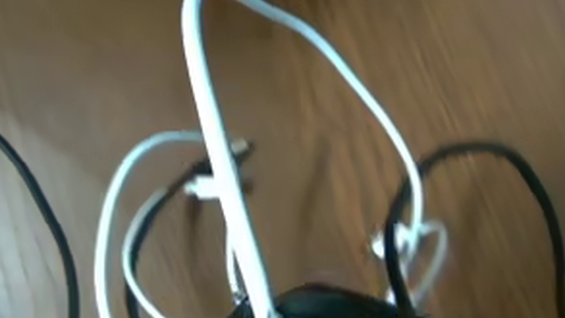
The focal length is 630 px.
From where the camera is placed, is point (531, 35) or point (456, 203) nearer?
point (456, 203)

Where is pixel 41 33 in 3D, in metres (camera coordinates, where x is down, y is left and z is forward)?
(-0.071, 0.136, 0.348)

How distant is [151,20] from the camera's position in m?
0.361

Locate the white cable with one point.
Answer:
(216,122)

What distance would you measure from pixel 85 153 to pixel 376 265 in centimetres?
17.4

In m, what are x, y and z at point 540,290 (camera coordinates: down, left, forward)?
(0.077, -0.152, 0.374)

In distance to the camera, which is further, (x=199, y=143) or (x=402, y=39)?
(x=402, y=39)

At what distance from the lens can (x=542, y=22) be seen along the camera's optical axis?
0.407m

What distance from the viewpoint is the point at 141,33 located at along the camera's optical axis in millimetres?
358

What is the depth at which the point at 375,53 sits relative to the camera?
0.382 m

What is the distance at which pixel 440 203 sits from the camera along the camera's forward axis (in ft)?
1.223

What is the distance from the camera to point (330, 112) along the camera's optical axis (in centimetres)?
37.0

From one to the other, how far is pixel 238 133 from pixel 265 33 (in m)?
0.064

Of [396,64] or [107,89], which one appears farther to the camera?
[396,64]

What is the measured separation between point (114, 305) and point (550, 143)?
277 millimetres

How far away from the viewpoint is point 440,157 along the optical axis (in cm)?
37.8

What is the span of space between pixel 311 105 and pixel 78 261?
157 millimetres

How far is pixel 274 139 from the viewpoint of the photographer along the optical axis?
0.361 metres
